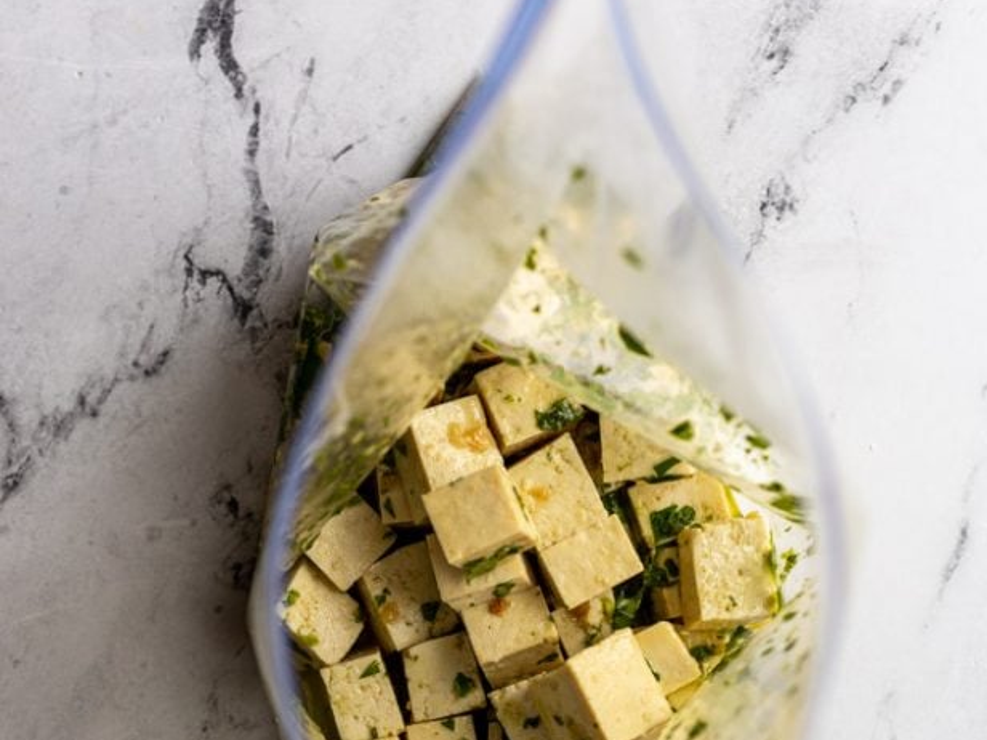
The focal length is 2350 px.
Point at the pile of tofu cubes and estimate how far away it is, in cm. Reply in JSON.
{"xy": [518, 625], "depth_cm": 45.7}
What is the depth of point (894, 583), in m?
0.519
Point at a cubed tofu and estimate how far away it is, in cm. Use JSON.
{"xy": [600, 697], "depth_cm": 43.9}
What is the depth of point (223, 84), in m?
0.496
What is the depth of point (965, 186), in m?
0.517
